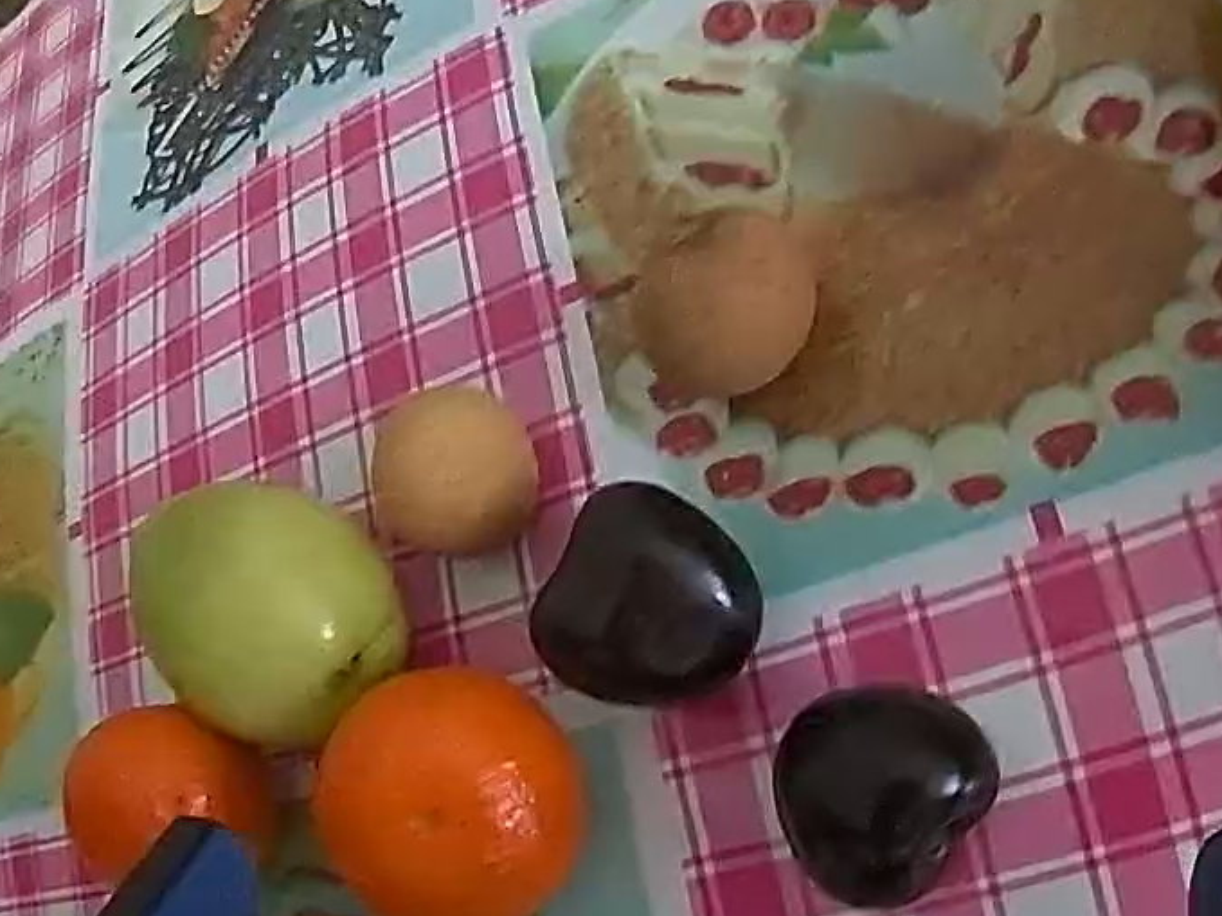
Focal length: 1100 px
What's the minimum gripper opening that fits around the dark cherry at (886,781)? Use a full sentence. The physical width of the dark cherry at (886,781) comes out to 0.024 metres.
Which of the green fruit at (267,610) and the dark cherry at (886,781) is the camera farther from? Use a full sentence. Of the green fruit at (267,610) and the dark cherry at (886,781), the one farther from the camera is the green fruit.
